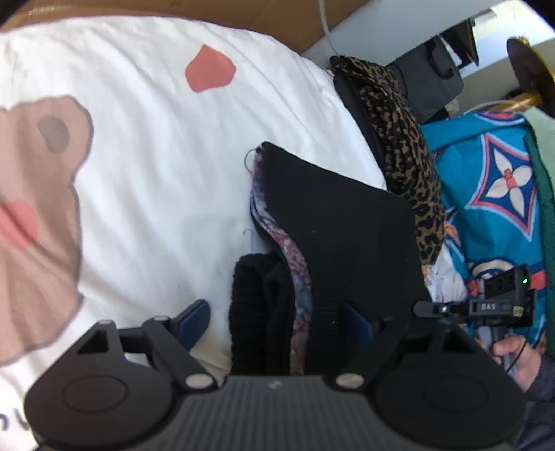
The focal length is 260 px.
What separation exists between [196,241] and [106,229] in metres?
0.055

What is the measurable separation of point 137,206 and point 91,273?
4.6 centimetres

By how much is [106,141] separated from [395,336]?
0.585 ft

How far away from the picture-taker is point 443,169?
42.7cm

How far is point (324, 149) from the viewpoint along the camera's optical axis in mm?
265

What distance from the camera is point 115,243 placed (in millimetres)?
117

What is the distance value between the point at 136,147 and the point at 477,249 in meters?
0.584

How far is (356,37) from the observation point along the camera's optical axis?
33.6 cm

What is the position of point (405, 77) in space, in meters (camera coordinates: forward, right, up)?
(0.614, 0.416, 0.517)

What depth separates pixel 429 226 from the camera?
337 millimetres

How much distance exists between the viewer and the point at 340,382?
63mm

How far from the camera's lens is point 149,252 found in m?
0.129

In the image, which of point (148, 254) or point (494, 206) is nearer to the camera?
point (148, 254)

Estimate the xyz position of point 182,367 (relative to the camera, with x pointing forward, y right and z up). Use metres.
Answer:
(0.067, -0.028, -0.038)

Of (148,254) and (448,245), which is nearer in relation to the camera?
(148,254)

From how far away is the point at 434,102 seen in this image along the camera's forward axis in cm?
66.7

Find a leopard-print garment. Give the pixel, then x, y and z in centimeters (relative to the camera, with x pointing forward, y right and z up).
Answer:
(398, 138), at (31.0, 17.4, 14.3)

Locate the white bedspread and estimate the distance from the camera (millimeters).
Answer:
(149, 155), 140 millimeters

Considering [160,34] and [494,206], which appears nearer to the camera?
[160,34]

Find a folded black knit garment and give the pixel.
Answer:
(336, 236)

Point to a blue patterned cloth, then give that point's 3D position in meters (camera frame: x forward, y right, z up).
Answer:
(492,187), at (0.365, 0.432, 0.106)
